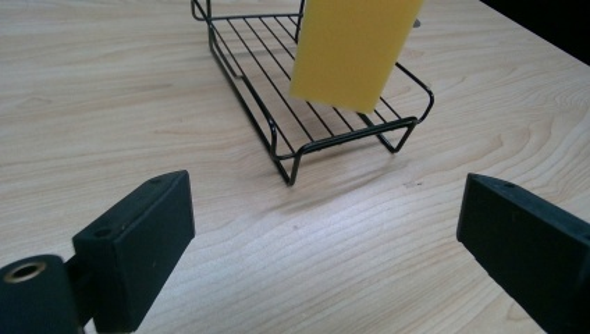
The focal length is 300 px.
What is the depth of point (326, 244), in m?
0.203
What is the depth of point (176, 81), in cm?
28.2
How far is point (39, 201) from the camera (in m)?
0.186
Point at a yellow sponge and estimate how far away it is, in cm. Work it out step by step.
Location: (355, 31)
Edge pixels: (300, 36), (397, 57)
Apparent span = √((397 − 300)² + (57 − 36)²) = 99 px
Physical span ≈ 6.7 cm
Depth = focal length × physical span / apparent span = 300 × 6.7 / 99 = 20.3 cm
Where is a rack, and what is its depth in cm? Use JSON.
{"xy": [299, 127], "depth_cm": 27.3}
